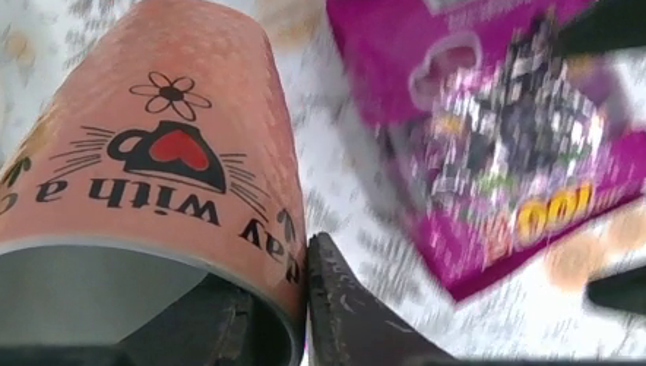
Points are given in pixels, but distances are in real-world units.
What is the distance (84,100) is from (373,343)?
8.2cm

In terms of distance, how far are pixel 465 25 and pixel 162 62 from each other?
0.660 feet

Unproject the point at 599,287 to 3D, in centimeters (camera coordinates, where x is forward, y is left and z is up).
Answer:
(15.6, -6.7, -2.5)

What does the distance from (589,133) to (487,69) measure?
0.205 ft

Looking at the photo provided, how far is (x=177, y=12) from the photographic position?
0.527ft

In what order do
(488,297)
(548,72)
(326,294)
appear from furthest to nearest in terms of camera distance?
(488,297), (548,72), (326,294)

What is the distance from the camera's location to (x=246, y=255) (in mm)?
110

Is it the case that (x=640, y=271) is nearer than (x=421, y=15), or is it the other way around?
(x=640, y=271)

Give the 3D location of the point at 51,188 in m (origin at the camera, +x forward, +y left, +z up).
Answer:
(0.108, 0.047, -0.001)

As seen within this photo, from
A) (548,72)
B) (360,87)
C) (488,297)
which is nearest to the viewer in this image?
(548,72)

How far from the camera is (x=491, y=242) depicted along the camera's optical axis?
1.078 feet

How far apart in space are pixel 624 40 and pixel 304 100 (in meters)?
0.204

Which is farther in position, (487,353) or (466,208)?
(487,353)

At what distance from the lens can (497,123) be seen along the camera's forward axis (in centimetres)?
31.3

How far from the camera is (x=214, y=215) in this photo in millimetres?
110

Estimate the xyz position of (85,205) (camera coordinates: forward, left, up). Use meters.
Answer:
(0.103, 0.040, -0.004)

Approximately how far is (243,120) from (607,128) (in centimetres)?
24.3

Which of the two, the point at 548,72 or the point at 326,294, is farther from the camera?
the point at 548,72

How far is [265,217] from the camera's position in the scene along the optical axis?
0.390 feet

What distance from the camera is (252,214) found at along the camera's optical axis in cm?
11.7

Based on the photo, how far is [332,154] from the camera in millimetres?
382

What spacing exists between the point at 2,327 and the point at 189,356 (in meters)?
0.078

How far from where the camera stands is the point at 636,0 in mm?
189
